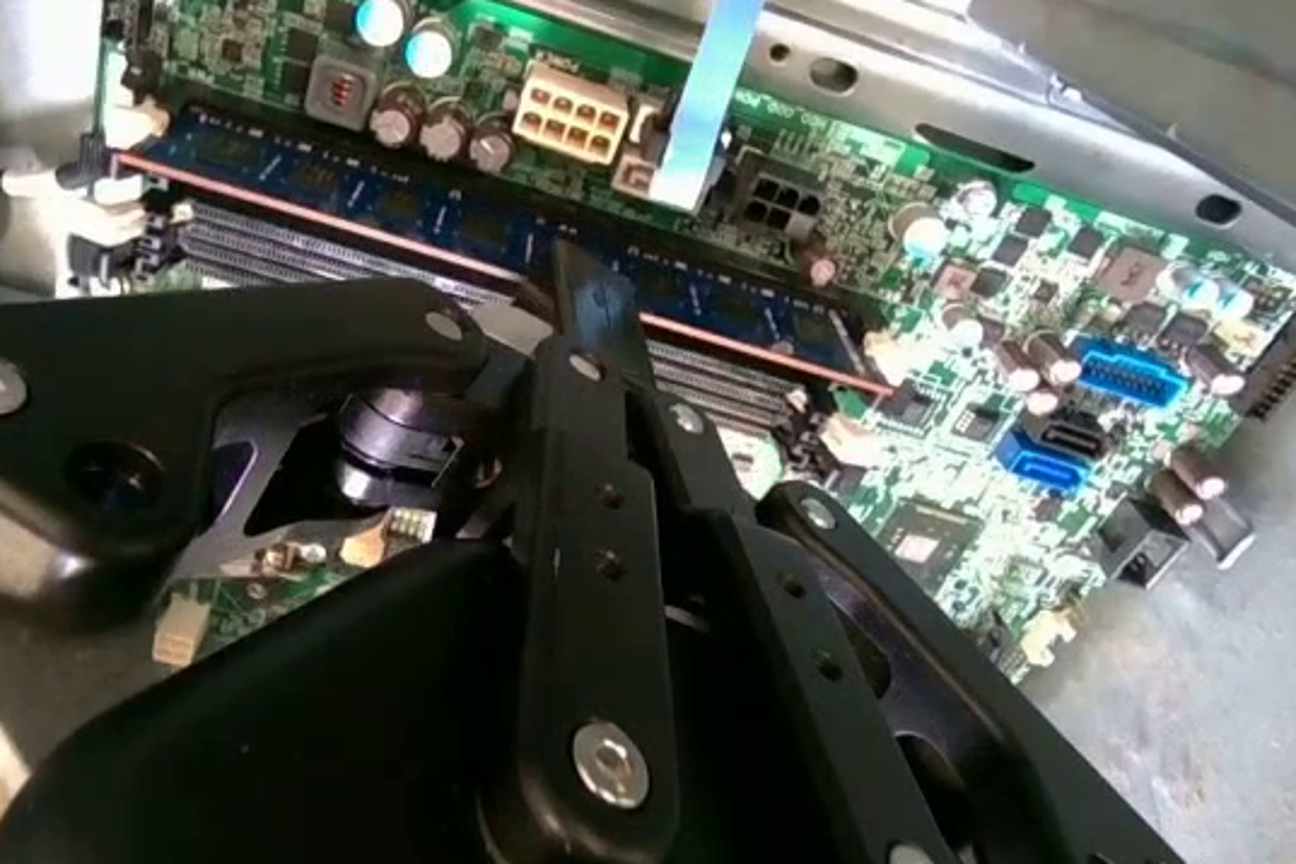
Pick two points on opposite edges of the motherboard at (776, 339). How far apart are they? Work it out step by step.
Actual span ≈ 23.5 cm
Opposite edges: (102, 103), (1220, 496)
Span in pixels = sqrt((1220 - 102)^2 + (496 - 103)^2) = 1185 px
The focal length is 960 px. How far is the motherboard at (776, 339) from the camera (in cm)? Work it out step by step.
Distance from the camera = focal length * actual span / span in pixels = 960 * 23.5 / 1185 = 19.0 cm
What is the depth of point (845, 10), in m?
0.180
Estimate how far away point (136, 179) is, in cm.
17.6
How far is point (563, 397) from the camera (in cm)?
10.7
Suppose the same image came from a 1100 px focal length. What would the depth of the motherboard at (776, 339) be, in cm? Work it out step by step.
Distance from the camera = focal length * actual span / span in pixels = 1100 * 23.5 / 1185 = 21.8 cm
